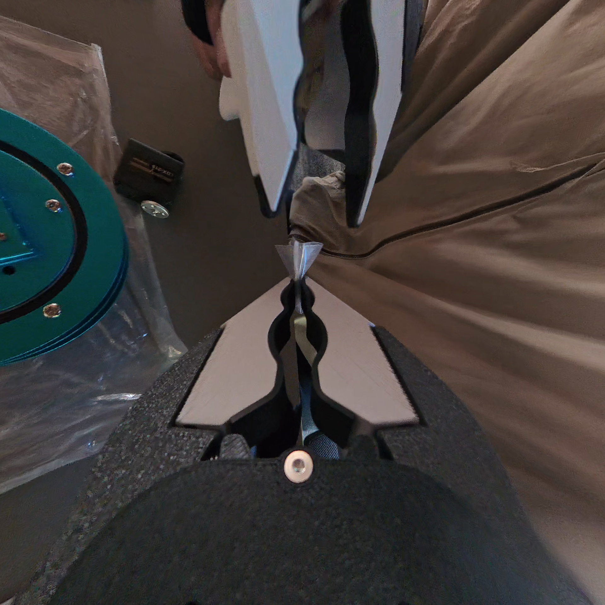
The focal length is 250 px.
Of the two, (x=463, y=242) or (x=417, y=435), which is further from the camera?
(x=463, y=242)

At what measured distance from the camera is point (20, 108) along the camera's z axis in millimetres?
179

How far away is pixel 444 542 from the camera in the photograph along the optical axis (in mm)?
42

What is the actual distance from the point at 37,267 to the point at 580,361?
333mm

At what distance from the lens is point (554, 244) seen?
0.684 ft

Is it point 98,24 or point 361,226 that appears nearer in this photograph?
point 98,24

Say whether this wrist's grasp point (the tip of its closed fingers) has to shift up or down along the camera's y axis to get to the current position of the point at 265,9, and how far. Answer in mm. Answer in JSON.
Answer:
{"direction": "up", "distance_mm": 76}

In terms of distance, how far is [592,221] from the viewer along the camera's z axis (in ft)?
0.636

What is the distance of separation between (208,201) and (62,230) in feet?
0.432

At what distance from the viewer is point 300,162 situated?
1.027 m

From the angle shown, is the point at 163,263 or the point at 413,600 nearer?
the point at 413,600

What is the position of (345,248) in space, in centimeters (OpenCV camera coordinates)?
(6.5, -8.2, 38.1)

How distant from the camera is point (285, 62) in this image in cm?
8.5

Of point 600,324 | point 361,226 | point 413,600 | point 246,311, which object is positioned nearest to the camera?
point 413,600

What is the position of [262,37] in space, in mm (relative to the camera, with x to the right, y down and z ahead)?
(-13, -83, 79)

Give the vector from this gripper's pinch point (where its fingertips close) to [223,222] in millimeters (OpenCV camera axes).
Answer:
(-75, -62, 89)

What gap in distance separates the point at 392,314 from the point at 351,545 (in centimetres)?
26.6

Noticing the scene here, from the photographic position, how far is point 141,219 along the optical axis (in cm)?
20.7

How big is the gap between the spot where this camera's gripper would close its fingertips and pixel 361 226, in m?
0.244

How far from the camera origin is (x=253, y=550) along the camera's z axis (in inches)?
1.62

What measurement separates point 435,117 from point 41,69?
38.0 cm

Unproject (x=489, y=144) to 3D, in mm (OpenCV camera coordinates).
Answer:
(180, -152, 245)

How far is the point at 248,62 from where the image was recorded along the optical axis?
82 millimetres

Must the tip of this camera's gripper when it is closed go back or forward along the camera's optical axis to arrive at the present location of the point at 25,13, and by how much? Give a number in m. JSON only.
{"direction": "forward", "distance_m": 0.037}

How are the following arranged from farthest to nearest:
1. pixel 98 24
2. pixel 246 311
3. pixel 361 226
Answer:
pixel 361 226 > pixel 98 24 > pixel 246 311

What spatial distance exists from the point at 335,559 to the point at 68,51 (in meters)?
0.343

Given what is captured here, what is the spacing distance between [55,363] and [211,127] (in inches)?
9.47
